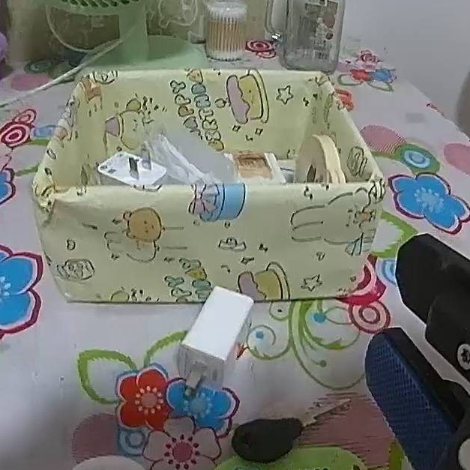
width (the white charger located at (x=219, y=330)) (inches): 1.1
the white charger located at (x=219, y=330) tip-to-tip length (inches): 2.5
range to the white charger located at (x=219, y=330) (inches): 9.5
